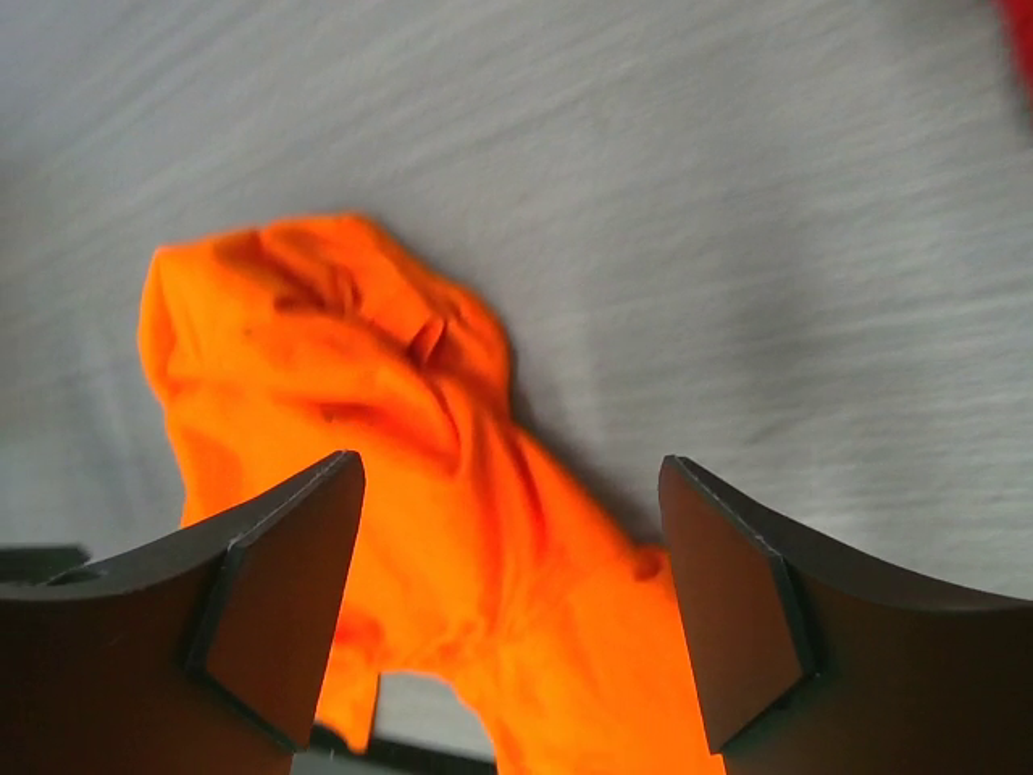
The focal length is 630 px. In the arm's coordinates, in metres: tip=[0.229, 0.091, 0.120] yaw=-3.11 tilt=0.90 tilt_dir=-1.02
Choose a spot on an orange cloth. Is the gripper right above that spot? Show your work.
Orange cloth: pixel (299, 339)
Spot straight below the gripper: (659, 407)
Offset right in the picture ≈ -0.121 m
Offset up in the picture ≈ 0.023 m
Picture right, in the arm's axes = (cos(yaw), sin(yaw)) = (cos(-3.11), sin(-3.11)) = (-1.000, -0.032)
Picture up, in the arm's axes = (-sin(yaw), cos(yaw)) = (0.032, -1.000)
Move = offset right × picture right + offset up × picture up = -0.121 × (-1.000, -0.032) + 0.023 × (0.032, -1.000) = (0.122, -0.019) m
New position = tip + move = (0.229, 0.091) + (0.122, -0.019) = (0.351, 0.072) m
Length of the move = √(0.122² + (-0.019)²) = 0.123 m
Lined up (within 0.02 m)? 0.123 ≥ 0.02, so no
